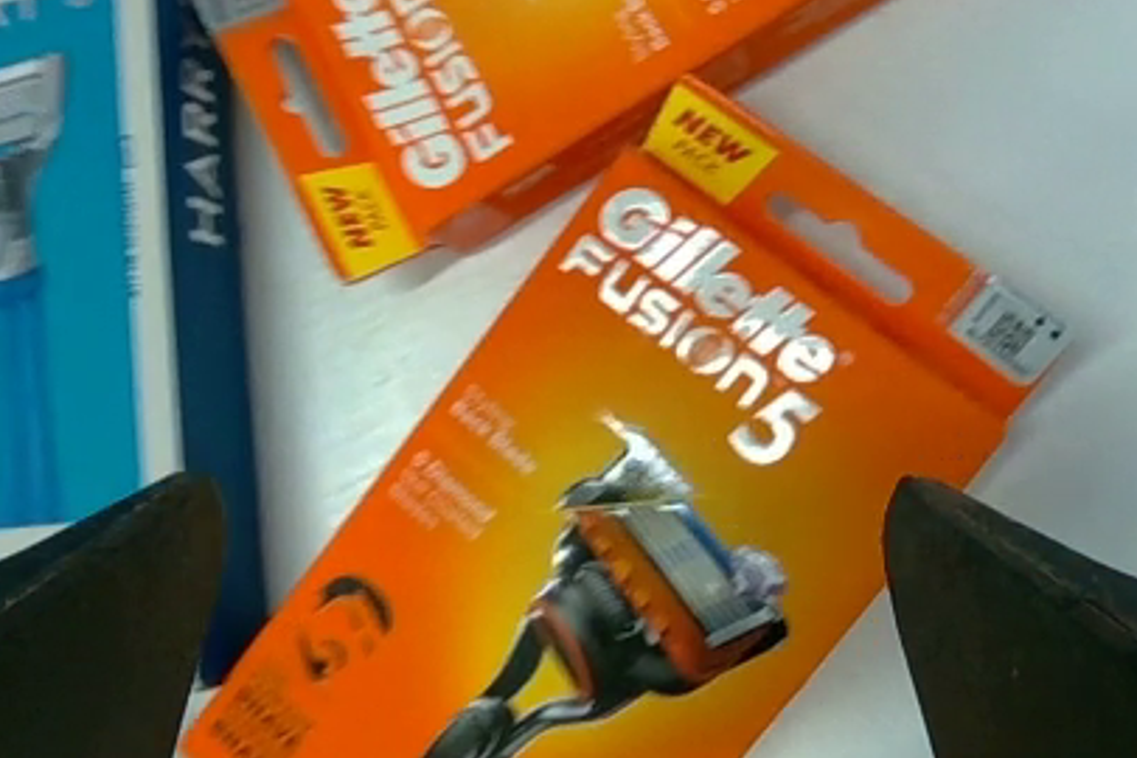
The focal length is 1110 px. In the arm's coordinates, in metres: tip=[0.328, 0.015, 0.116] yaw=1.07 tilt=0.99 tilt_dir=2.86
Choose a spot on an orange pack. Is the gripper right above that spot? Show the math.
Orange pack: at (619, 543)
Where the gripper would land: (668, 469)
Offset right in the picture ~ -0.010 m
Offset up in the picture ~ -0.016 m
Picture right, in the arm's axes = (cos(yaw), sin(yaw)) = (cos(1.07), sin(1.07)) = (0.480, 0.877)
Picture up, in the arm's axes = (-sin(yaw), cos(yaw)) = (-0.877, 0.480)
Move = offset right * picture right + offset up * picture up = -0.010 * (0.480, 0.877) + (-0.016) * (-0.877, 0.480) = (0.009, -0.016) m
New position = tip + move = (0.328, 0.015) + (0.009, -0.016) = (0.337, -0.001) m
Length of the move = sqrt(0.009**2 + (-0.016)**2) = 0.018 m
Lined up (within 0.02 m)? 0.018 < 0.02, so yes
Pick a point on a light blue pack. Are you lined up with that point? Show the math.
Light blue pack: at (26, 327)
Where the gripper would land: (668, 469)
Offset right in the picture ~ -0.156 m
Offset up in the picture ~ 0.033 m
Picture right, in the arm's axes = (cos(yaw), sin(yaw)) = (cos(1.07), sin(1.07)) = (0.480, 0.877)
Picture up, in the arm's axes = (-sin(yaw), cos(yaw)) = (-0.877, 0.480)
Move = offset right * picture right + offset up * picture up = -0.156 * (0.480, 0.877) + 0.033 * (-0.877, 0.480) = (-0.104, -0.121) m
New position = tip + move = (0.328, 0.015) + (-0.104, -0.121) = (0.224, -0.106) m
Length of the move = sqrt((-0.104)**2 + (-0.121)**2) = 0.160 m
Lined up (within 0.02 m)? 0.160 >= 0.02, so no
